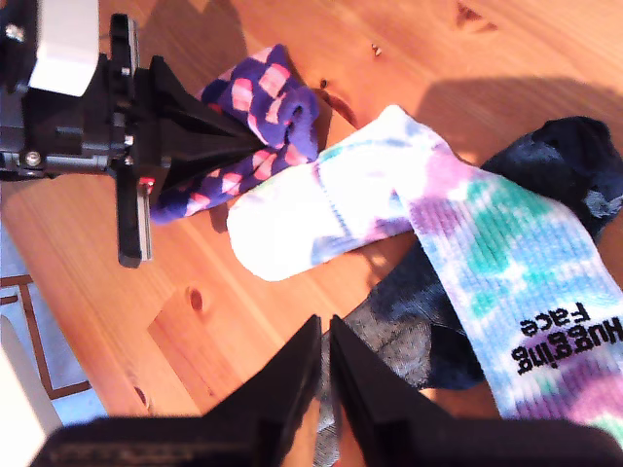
Compared with the spot at [500, 287], is the spot at [193, 70] closer to the camera? Format: JSON
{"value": false}
Distance of the spot at [17, 149] from camera < 32 cm? Format: JSON
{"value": true}
Work out how much farther the spot at [238, 203] lies from the camera than the spot at [574, 284] does. [cm] Format: JSON
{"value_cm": 8.8}
Roughly how much farther back than the spot at [445, 70] is the spot at [120, 279] in cm? Format: JSON
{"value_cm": 12.2}
Length of the straight line joining the spot at [445, 70] and the spot at [193, 70] in cm? Format: JSON
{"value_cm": 20.4}
